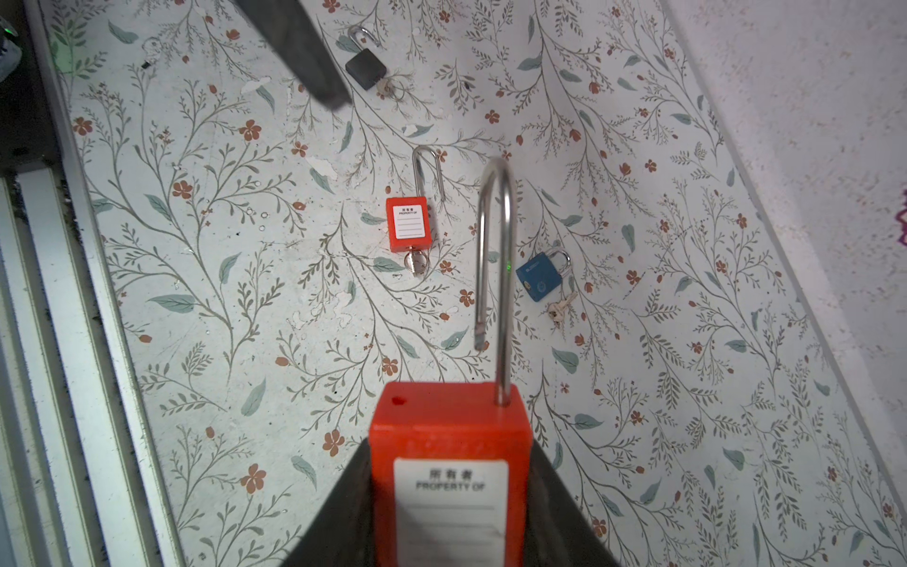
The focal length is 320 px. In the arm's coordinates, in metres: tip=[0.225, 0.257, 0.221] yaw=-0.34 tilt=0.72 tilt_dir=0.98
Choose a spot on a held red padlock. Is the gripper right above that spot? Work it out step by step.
Held red padlock: at (449, 427)
Going straight down, the gripper lands at: (447, 455)
Offset right in the image ≈ -0.005 m
Offset up in the image ≈ 0.012 m
Image right, in the arm's axes = (cos(yaw), sin(yaw)) = (cos(-0.34), sin(-0.34)) = (0.943, -0.333)
Image up, in the arm's axes = (-sin(yaw), cos(yaw)) = (0.333, 0.943)
Move = offset right × image right + offset up × image up = -0.005 × (0.943, -0.333) + 0.012 × (0.333, 0.943) = (-0.001, 0.013) m
Goal = tip + move = (0.225, 0.257) + (-0.001, 0.013) = (0.224, 0.270) m
Distance to move = √((-0.001)² + 0.013²) = 0.013 m
Lined up (within 0.02 m)? 0.013 < 0.02, so yes
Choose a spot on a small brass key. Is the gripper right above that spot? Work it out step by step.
Small brass key: at (560, 306)
Going straight down, the gripper lands at: (447, 455)
Offset right in the image ≈ 0.167 m
Offset up in the image ≈ 0.072 m
Image right, in the arm's axes = (cos(yaw), sin(yaw)) = (cos(-0.34), sin(-0.34)) = (0.943, -0.333)
Image up, in the arm's axes = (-sin(yaw), cos(yaw)) = (0.333, 0.943)
Move = offset right × image right + offset up × image up = 0.167 × (0.943, -0.333) + 0.072 × (0.333, 0.943) = (0.181, 0.012) m
Goal = tip + move = (0.225, 0.257) + (0.181, 0.012) = (0.406, 0.269) m
Distance to move = √(0.181² + 0.012²) = 0.181 m
Lined up (within 0.02 m)? 0.181 ≥ 0.02, so no
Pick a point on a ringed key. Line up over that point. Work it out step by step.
Ringed key: at (415, 260)
Going straight down, the gripper lands at: (447, 455)
Offset right in the image ≈ 0.012 m (as if seen from straight overhead; perspective puts the point's pixel left of the landing spot)
Offset up in the image ≈ 0.111 m
Image right, in the arm's axes = (cos(yaw), sin(yaw)) = (cos(-0.34), sin(-0.34)) = (0.943, -0.333)
Image up, in the arm's axes = (-sin(yaw), cos(yaw)) = (0.333, 0.943)
Move = offset right × image right + offset up × image up = 0.012 × (0.943, -0.333) + 0.111 × (0.333, 0.943) = (0.048, 0.101) m
Goal = tip + move = (0.225, 0.257) + (0.048, 0.101) = (0.273, 0.358) m
Distance to move = √(0.048² + 0.101²) = 0.112 m
Lined up before moving (within 0.02 m)? 0.112 ≥ 0.02, so no
